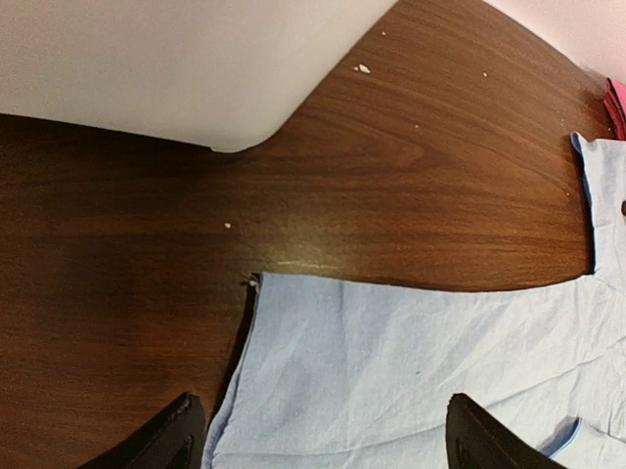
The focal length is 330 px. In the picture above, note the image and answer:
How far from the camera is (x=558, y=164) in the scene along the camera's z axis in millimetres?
281

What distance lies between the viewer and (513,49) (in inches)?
11.35

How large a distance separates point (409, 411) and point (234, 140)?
182 millimetres

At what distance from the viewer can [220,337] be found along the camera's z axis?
155 millimetres

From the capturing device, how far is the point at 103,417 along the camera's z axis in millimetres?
127

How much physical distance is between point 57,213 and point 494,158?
0.997 feet

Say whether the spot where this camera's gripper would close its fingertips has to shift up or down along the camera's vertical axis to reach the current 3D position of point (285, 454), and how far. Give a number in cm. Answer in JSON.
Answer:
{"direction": "down", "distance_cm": 6.1}

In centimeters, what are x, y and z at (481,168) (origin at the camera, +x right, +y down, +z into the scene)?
(12.5, -5.9, 23.2)

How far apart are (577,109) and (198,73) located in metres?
0.473

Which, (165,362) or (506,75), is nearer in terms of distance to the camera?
(165,362)

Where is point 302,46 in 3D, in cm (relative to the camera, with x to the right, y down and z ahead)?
(-0.5, -5.9, 8.5)

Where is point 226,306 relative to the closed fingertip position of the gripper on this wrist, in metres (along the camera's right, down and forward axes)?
(-0.048, -0.022, 0.065)

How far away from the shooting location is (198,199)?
0.159 meters

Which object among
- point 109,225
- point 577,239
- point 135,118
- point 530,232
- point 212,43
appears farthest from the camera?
point 577,239

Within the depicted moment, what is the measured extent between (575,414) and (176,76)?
0.429m

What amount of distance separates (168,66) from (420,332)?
0.610ft

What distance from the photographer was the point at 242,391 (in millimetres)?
149

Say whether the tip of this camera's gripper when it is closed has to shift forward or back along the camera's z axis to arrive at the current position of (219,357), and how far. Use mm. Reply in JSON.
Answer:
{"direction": "forward", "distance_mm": 60}

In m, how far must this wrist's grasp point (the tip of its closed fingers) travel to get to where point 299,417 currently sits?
0.076

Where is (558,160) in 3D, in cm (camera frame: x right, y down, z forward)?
(25.3, -9.0, 28.2)

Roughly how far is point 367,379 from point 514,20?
45.1 cm

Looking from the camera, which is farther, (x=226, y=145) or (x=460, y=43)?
(x=460, y=43)

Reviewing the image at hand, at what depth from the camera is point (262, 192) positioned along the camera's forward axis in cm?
17.1

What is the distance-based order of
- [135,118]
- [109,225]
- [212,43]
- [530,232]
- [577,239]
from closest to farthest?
[212,43], [135,118], [109,225], [530,232], [577,239]

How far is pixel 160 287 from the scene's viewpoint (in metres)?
0.148

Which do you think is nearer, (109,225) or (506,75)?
(109,225)

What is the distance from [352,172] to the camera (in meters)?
0.191
